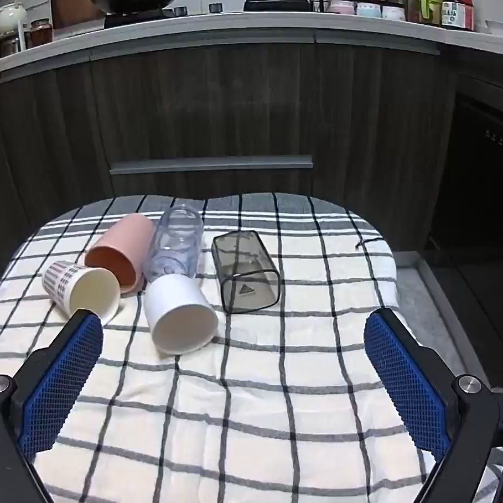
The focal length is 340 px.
Prompt: Tell me the width of the white cup at (180, 315) in the real world.
Response: ~2.4 in

Prompt: Which of the cloth at (269, 440) or the white cup at (180, 315) is the shorter distance from the camera?
Response: the cloth

Prompt: Estimate the true distance between the pink cup at (122, 250) and the cloth at (269, 440).
Response: ~10.3 in

Prompt: For this image, determine the depth of the pink cup at (122, 250).
Response: ~15.1 in

